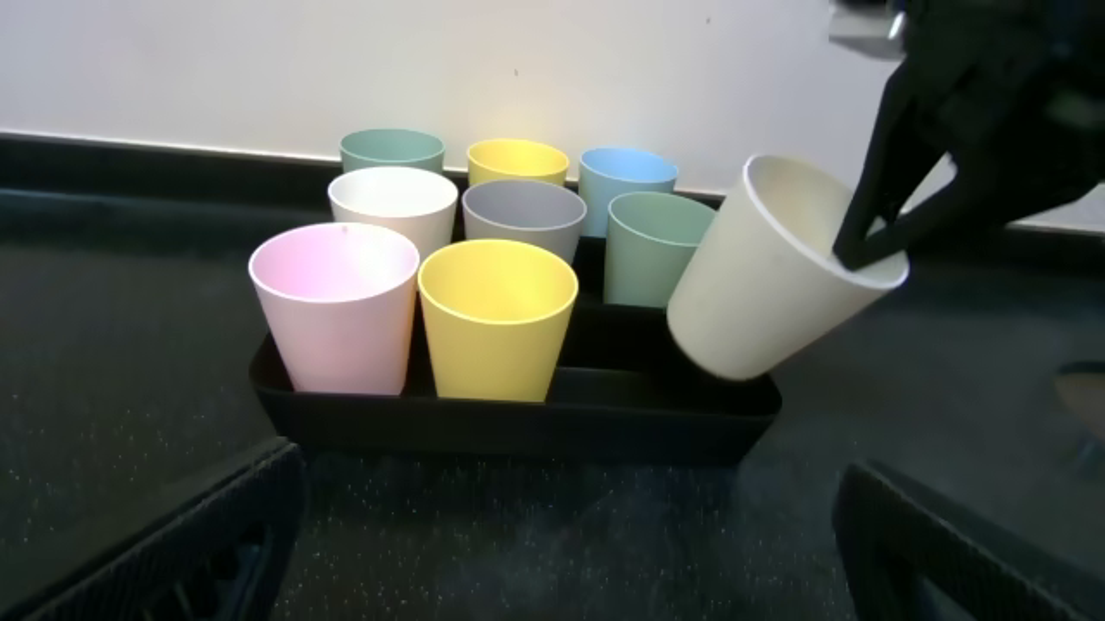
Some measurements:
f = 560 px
**Suppose the pink cup gets bumped rightward in the photo. Does that move it toward the centre?**
Yes.

**To get the pink cup more centred, should the arm rotate the camera a bit left?**
Yes.

